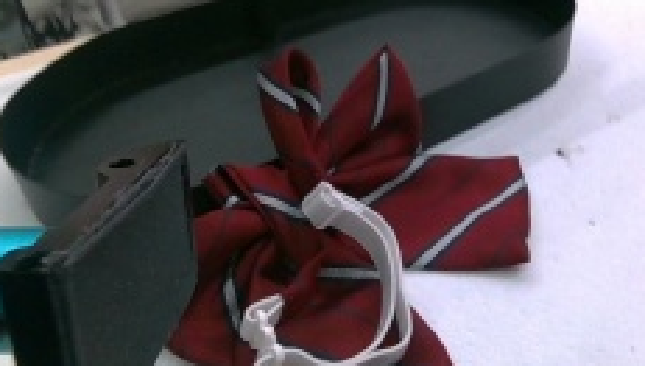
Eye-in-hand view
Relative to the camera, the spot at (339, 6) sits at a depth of 388 mm.
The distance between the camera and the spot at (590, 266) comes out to 212 mm.
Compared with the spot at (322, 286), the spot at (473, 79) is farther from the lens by 50 mm.
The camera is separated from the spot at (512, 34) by 349 mm.
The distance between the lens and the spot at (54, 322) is 67 mm.
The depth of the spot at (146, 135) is 303 mm.
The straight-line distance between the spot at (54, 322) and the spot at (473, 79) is 227 mm.
